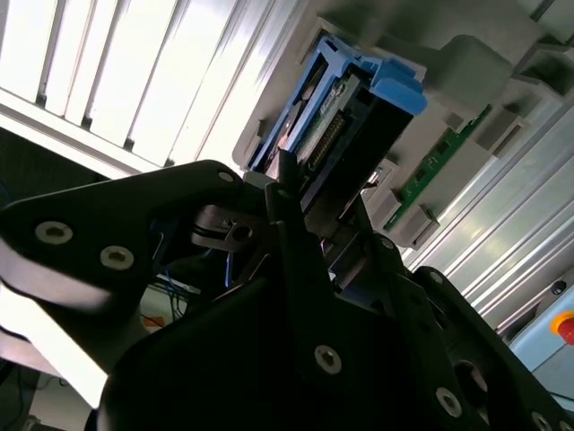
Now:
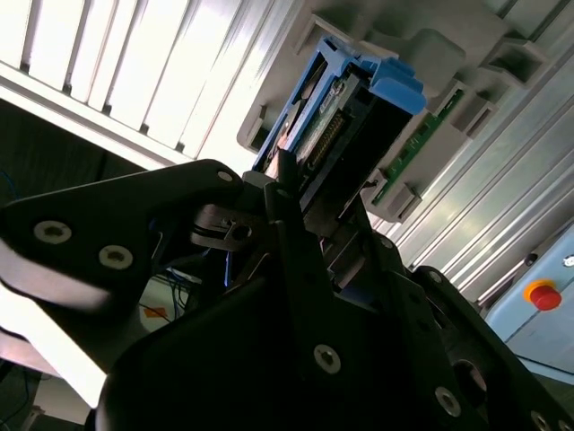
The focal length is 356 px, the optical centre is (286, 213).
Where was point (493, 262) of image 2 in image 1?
[515, 289]
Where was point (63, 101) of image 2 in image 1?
[36, 114]
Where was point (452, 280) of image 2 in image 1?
[469, 307]
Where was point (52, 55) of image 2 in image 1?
[23, 62]
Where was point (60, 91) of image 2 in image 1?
[33, 103]
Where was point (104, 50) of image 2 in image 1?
[82, 57]
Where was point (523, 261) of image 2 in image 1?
[549, 287]
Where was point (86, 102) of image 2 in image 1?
[63, 116]
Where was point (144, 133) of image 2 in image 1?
[129, 149]
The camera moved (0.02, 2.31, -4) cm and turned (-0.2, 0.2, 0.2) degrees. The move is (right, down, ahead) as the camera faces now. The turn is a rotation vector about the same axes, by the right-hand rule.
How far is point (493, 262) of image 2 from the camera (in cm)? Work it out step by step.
Same point in image 1: (515, 289)
Lens distortion: small
Corrected for the turn = (515, 289) rotated by (0.2, -0.2, -0.2) degrees = (513, 287)
Parallax in y = 287 - 262 = 25 px
Pixels from centre = 287 - 213 = 74 px
Depth = (focal length * move down - pixels from centre * move ahead) / parallax = (356 * 2.31 - 74 * (-4)) / 25 = (822.36 - (-296)) / 25 = 1118.36 / 25 = 44.7 cm
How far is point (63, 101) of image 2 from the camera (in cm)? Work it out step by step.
Same point in image 1: (36, 114)
Lens distortion: small
Corrected for the turn = (36, 114) rotated by (0.2, -0.2, -0.2) degrees = (34, 113)
Parallax in x = 34 - 63 = -29 px
Pixels from centre = 34 - 286 = -252 px
Depth = (focal length * move right - pixels from centre * move ahead) / parallax = (356 * 0.02 - (-252) * (-4)) / (-29) = (7.12 - 1008) / (-29) = -1000.88 / (-29) = 34.5 cm
